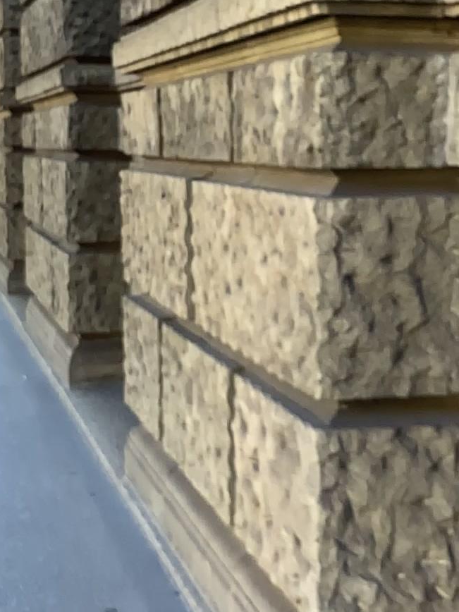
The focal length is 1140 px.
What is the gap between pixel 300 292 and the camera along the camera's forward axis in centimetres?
255

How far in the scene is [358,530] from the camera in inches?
101

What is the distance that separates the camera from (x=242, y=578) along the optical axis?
3142 mm

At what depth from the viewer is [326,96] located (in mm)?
2390

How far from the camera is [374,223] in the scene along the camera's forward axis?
247 centimetres

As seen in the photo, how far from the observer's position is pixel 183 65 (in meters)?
3.41

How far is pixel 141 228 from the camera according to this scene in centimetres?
418

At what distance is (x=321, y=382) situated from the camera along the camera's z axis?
8.11 feet

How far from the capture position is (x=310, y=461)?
2.54 m
